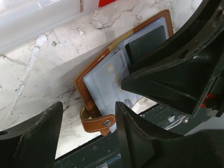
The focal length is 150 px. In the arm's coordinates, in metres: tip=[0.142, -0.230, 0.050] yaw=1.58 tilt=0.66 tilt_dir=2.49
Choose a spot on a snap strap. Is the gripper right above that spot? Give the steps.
Snap strap: at (97, 123)
Where the gripper would land: (80, 95)
Offset right in the image: about 0.011 m
Offset up in the image: about -0.026 m
Image right, in the arm's axes = (cos(yaw), sin(yaw)) = (cos(1.58), sin(1.58)) = (-0.009, 1.000)
Image up, in the arm's axes = (-sin(yaw), cos(yaw)) = (-1.000, -0.009)
Move = offset right * image right + offset up * image up = 0.011 * (-0.009, 1.000) + (-0.026) * (-1.000, -0.009) = (0.026, 0.011) m
Goal = tip + move = (0.142, -0.230) + (0.026, 0.011) = (0.168, -0.219) m
Distance to move = sqrt(0.026^2 + 0.011^2) = 0.028 m
Lined up (within 0.02 m)? 0.028 >= 0.02, so no
